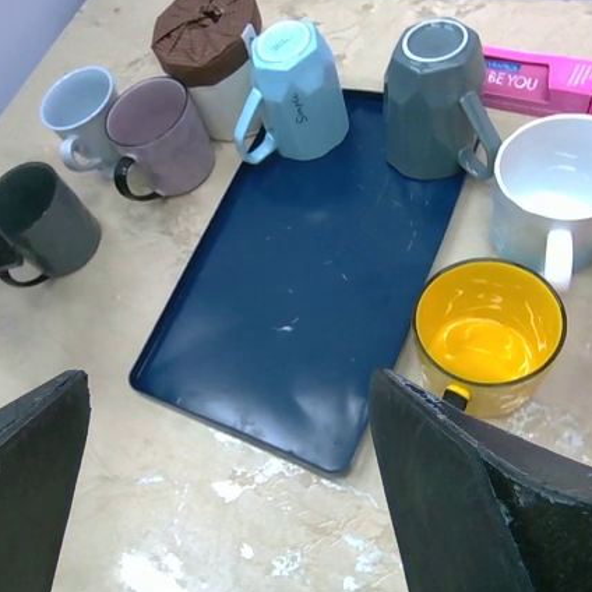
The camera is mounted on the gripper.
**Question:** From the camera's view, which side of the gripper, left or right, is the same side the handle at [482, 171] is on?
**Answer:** Right.

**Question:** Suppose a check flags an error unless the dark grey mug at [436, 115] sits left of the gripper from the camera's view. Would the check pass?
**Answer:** No.

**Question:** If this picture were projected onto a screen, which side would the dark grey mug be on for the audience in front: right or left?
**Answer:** Right.

